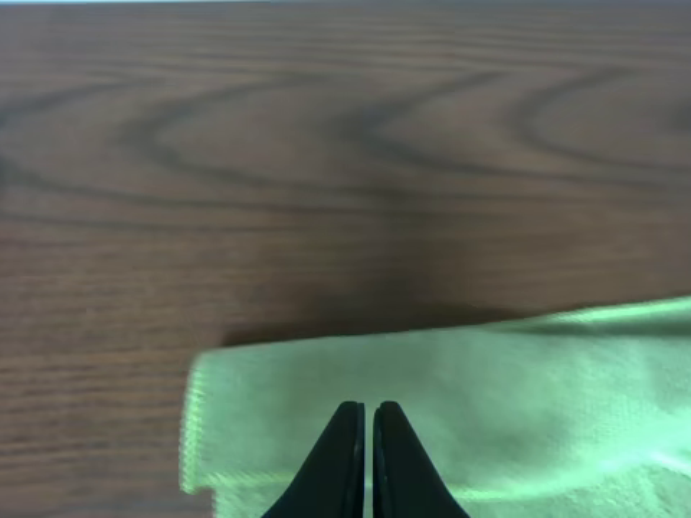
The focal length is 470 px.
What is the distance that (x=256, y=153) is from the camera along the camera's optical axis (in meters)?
0.242

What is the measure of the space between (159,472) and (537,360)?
0.158 m

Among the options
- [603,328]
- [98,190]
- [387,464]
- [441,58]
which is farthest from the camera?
[441,58]

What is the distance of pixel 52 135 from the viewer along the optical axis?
0.789ft

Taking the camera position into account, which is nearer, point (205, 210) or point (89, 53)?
point (205, 210)

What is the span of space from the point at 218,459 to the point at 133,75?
20.6 cm

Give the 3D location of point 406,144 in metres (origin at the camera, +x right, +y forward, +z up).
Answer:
(0.033, 0.249, 0.061)

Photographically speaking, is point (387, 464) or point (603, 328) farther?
point (603, 328)

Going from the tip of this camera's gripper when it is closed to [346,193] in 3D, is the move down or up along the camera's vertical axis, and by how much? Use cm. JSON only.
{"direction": "up", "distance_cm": 6.7}

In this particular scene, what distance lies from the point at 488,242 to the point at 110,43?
0.776 ft

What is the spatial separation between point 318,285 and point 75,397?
0.107 metres

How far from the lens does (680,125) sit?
0.265 meters

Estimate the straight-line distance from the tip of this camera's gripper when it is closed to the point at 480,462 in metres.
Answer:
0.109

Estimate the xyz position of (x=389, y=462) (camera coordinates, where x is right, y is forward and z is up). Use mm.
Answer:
(6, 67, -29)

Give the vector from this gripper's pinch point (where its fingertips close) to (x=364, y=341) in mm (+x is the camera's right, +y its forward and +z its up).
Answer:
(5, 105, -2)

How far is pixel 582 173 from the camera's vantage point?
247 mm

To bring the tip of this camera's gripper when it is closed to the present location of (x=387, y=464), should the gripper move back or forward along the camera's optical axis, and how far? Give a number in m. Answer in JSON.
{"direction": "back", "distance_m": 0.028}

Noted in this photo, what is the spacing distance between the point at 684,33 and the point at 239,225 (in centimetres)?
31.6

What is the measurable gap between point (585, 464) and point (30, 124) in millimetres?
302

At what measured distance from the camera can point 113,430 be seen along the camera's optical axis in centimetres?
18.5

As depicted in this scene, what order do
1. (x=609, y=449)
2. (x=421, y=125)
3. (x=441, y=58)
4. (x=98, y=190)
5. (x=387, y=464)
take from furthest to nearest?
(x=441, y=58) > (x=421, y=125) > (x=98, y=190) > (x=609, y=449) > (x=387, y=464)

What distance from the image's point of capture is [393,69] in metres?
0.271

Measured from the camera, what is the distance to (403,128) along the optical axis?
253 mm

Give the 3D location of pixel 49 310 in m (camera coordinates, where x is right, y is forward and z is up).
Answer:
(-0.126, 0.204, -0.022)

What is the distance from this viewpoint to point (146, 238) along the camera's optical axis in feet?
0.721

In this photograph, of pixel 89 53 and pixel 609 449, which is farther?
pixel 89 53

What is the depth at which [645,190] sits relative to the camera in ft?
0.801
